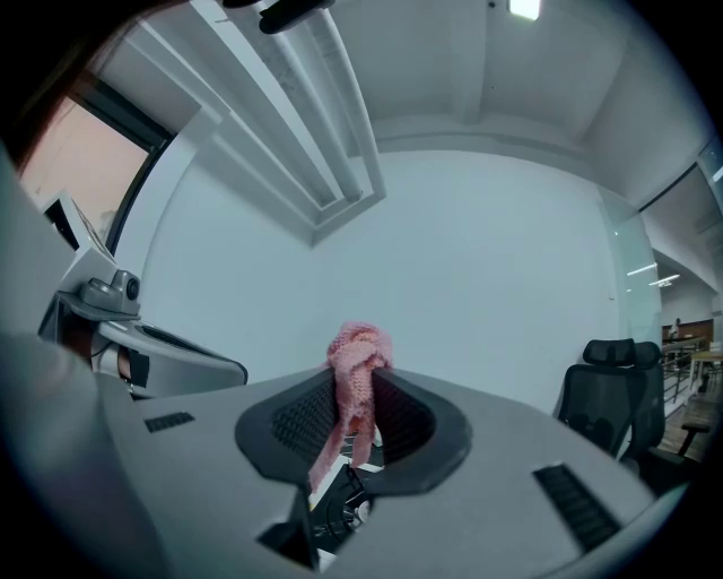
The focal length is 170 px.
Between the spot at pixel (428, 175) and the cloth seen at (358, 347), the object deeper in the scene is the spot at pixel (428, 175).
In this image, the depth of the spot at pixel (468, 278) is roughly 89cm.
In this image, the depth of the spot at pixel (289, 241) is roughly 106cm.
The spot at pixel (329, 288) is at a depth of 114cm.
